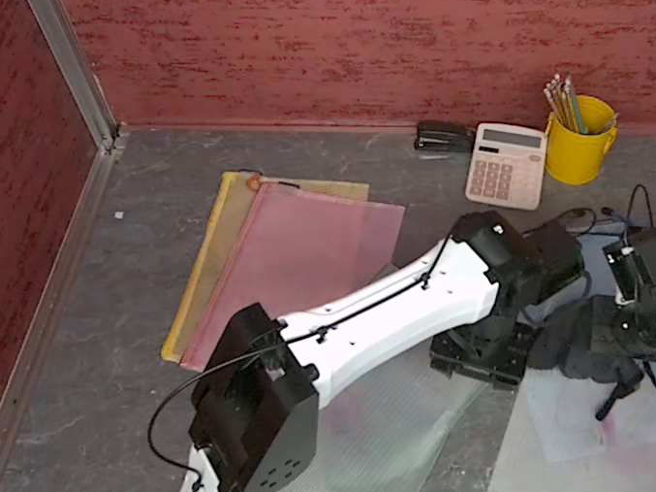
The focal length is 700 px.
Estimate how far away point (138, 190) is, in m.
1.16
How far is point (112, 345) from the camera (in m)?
0.97
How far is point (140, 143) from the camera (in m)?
1.21
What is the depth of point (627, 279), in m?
0.69
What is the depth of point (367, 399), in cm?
91.2
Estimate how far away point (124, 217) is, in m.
1.11
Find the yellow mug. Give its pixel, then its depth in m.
(575, 155), 1.123 m
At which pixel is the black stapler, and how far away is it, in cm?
(433, 139), 120.4 cm
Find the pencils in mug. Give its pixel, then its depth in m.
(561, 95), 1.056 m
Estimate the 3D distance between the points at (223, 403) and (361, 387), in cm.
39.9
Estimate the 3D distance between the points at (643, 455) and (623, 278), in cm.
32.0
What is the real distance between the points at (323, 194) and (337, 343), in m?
0.64
